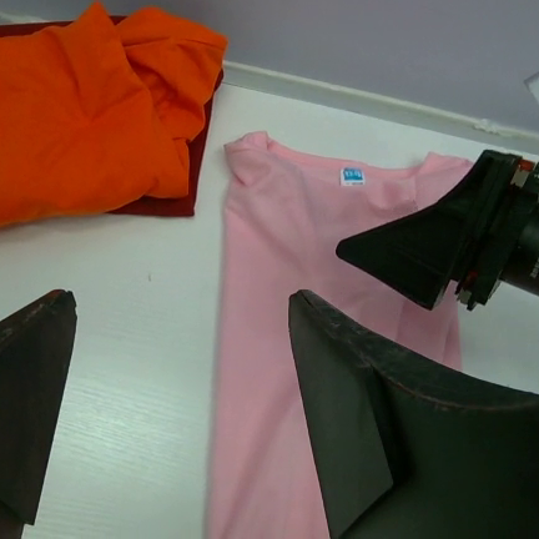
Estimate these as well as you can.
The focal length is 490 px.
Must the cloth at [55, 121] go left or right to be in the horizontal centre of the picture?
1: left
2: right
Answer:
2
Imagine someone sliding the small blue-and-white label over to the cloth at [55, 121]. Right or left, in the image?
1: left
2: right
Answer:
1
